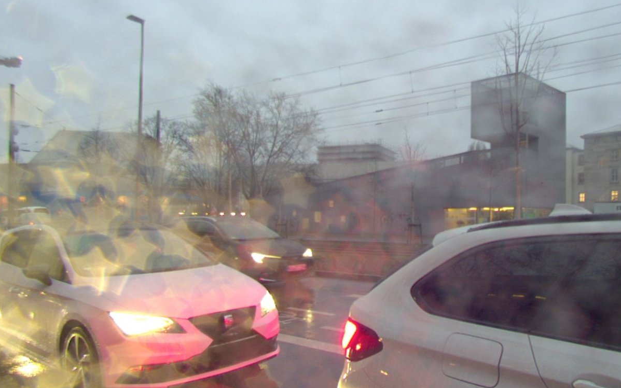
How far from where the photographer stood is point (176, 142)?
219 feet

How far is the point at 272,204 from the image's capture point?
65710 mm

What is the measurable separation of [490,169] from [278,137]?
41.6 meters

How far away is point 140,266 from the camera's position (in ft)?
20.5

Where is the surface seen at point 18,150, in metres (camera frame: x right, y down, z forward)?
(-16.75, -2.40, 32.29)

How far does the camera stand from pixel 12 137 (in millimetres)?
36140

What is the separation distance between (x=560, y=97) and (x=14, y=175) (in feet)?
143

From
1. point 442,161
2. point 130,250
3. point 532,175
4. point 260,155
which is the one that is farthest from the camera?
point 260,155

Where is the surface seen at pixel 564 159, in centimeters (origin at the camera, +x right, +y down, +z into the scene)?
(2397, -319, 4656)

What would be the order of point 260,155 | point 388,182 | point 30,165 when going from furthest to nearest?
point 260,155 > point 388,182 > point 30,165

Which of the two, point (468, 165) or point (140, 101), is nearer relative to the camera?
point (140, 101)

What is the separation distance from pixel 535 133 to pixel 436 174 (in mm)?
9286

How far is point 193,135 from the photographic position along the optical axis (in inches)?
2583

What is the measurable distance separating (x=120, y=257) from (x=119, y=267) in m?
0.11

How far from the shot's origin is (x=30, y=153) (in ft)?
122

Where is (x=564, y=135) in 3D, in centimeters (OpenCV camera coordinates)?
(2403, -542, 4667)

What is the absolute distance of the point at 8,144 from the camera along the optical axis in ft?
118

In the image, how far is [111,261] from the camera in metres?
7.04

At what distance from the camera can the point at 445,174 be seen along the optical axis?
46.1 m

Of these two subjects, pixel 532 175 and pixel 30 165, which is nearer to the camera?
pixel 30 165

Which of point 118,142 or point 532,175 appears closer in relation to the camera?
point 532,175

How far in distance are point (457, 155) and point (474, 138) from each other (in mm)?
2121

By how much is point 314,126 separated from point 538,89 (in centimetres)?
6824
